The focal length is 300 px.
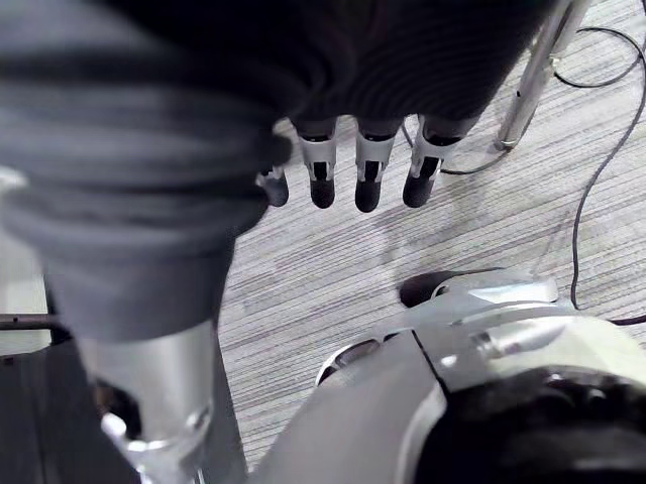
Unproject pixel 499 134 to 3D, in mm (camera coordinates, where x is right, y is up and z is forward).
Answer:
(328, 213, 545)

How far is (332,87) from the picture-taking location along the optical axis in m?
0.071

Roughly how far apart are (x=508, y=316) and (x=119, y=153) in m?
0.167

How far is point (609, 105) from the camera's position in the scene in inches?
20.58

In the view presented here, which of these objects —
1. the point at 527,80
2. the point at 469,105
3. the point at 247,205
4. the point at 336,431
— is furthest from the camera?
the point at 527,80

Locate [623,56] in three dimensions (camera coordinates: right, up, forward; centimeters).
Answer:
(54.7, 35.0, 52.3)

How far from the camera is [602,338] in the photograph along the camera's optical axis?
0.128 m

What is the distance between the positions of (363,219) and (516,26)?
526mm

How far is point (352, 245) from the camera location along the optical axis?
0.582m

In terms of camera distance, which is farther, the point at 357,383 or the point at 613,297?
the point at 613,297

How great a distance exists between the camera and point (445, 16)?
0.192 ft

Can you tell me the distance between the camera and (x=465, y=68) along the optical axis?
0.071 metres

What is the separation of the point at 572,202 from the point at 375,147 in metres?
0.550

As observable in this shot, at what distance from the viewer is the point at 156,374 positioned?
67mm

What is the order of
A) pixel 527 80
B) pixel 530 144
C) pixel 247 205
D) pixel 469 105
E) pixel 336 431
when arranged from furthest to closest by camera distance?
pixel 530 144 > pixel 527 80 > pixel 336 431 > pixel 469 105 > pixel 247 205

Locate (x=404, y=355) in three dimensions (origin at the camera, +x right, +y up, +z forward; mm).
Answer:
(41, -47, 142)

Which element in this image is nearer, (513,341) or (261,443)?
(513,341)

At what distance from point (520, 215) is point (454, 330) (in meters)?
0.488

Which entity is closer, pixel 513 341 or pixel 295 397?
pixel 513 341

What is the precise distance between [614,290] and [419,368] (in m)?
0.551

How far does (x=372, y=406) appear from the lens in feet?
0.377

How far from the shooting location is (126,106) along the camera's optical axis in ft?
0.152

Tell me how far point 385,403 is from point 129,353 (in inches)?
3.53
